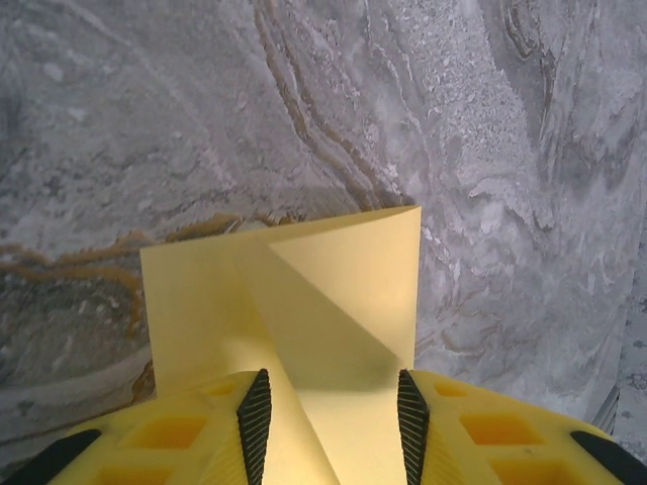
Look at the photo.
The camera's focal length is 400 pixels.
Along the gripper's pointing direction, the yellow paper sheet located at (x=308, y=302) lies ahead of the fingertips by 0.024 m.
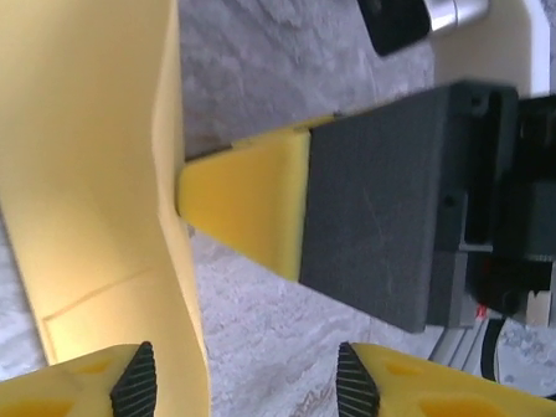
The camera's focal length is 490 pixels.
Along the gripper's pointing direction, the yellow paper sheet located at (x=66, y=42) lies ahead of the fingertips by 0.075 m.
